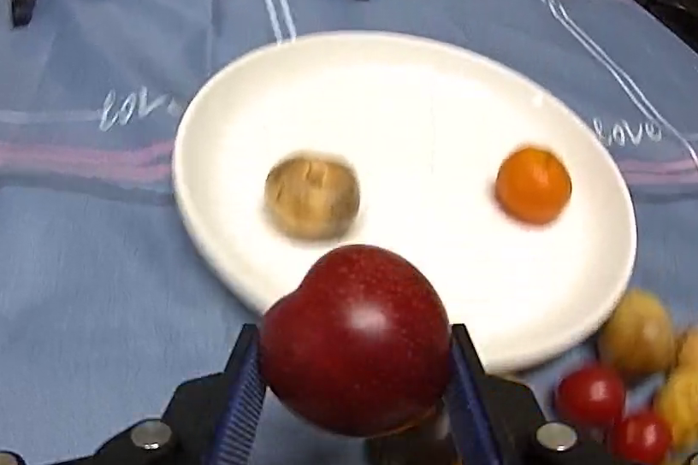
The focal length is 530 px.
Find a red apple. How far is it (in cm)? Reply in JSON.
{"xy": [357, 340], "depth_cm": 9.9}
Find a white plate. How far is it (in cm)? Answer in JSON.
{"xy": [404, 88], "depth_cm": 35.8}
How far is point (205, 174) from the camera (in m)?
0.259
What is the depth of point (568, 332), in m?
0.207
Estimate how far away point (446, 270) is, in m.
0.259
